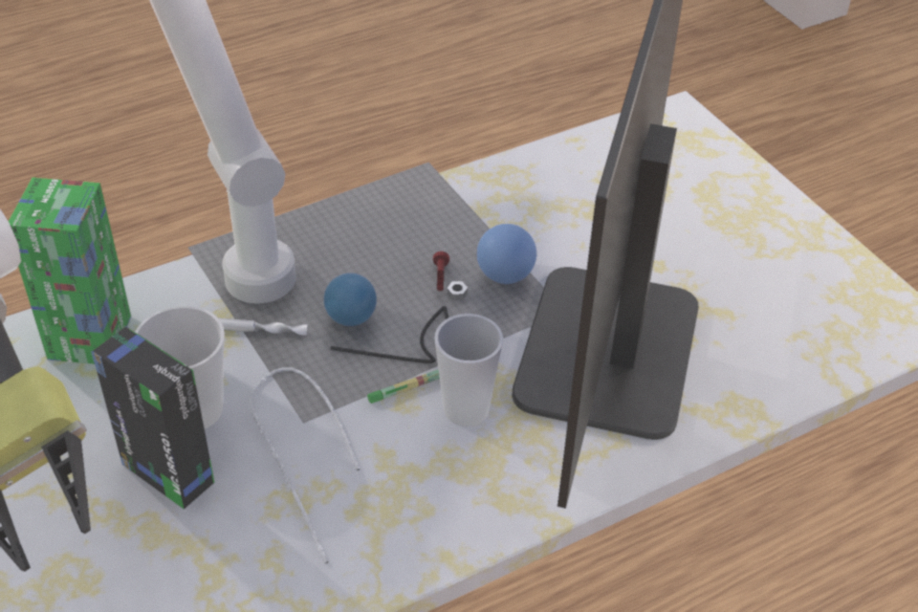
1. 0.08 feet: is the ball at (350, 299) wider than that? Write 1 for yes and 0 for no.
1
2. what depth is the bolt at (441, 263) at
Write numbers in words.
five feet
